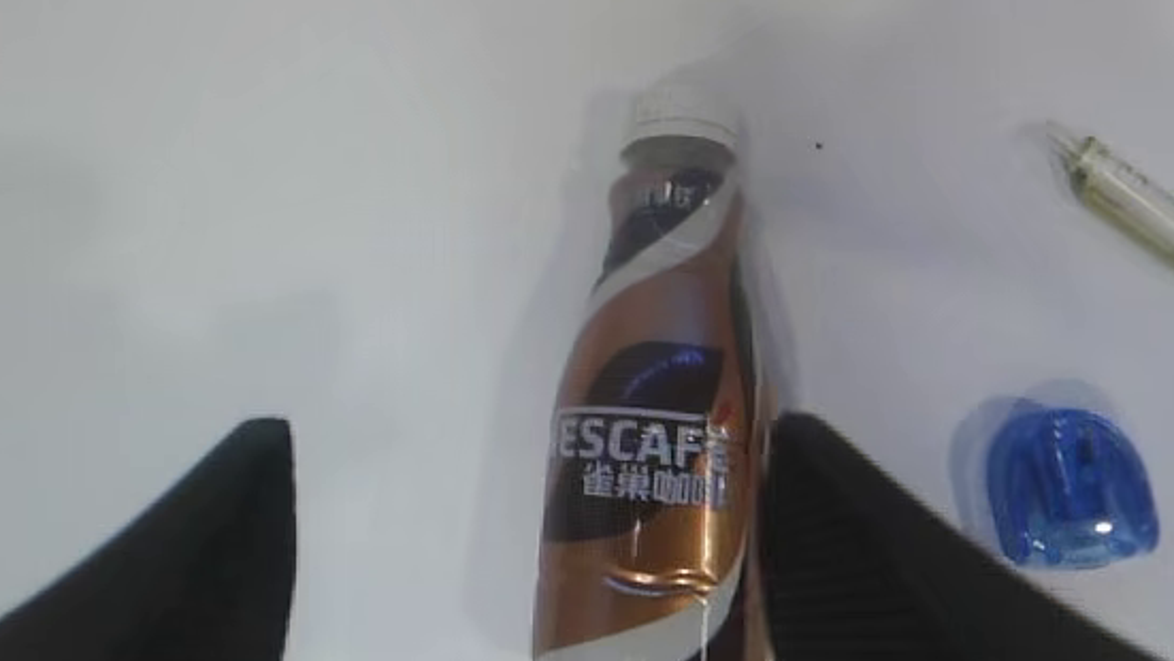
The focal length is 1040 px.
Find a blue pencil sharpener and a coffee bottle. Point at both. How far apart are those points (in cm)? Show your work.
Blue pencil sharpener: at (1070, 485), depth ≈ 27.2 cm
Coffee bottle: at (659, 442), depth ≈ 24.9 cm
Difference across the image ≈ 11.0 cm
Depth difference = 27.2 - 24.9 = 2.3 cm
Distance = sqrt(difference across the image^2 + depth difference^2) = sqrt(11.0^2 + 2.3^2) = 11.2 cm
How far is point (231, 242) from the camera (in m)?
0.339
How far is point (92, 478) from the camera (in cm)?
32.7
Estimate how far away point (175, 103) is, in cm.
35.5
